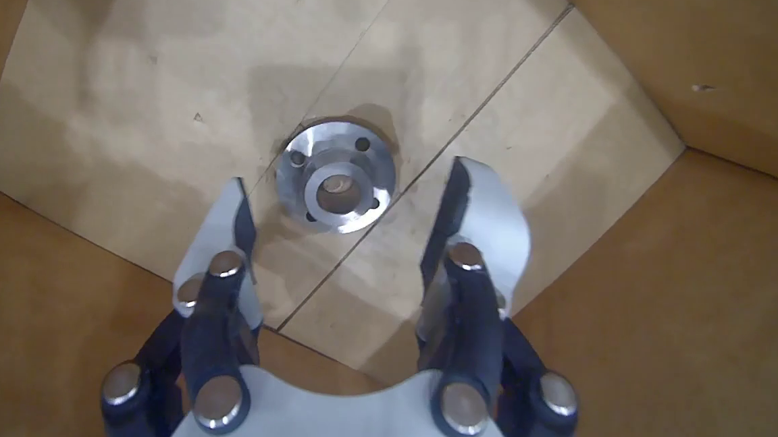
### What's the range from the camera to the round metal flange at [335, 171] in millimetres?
144 millimeters

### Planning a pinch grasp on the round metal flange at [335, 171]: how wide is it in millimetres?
55 millimeters

